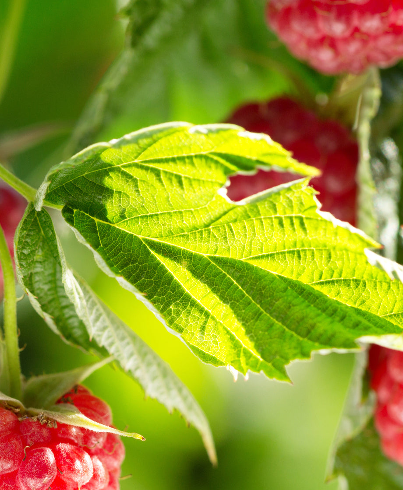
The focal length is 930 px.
**Which one is less deep in the scene, point x=111, y=4 or the red raspberry @ x=305, y=150?**
The red raspberry @ x=305, y=150.

**nearer the camera? point x=79, y=88 or point x=80, y=187**
Point x=80, y=187.

**In this picture, how far from the camera is point x=159, y=299? I need it in cm.**
10 cm.

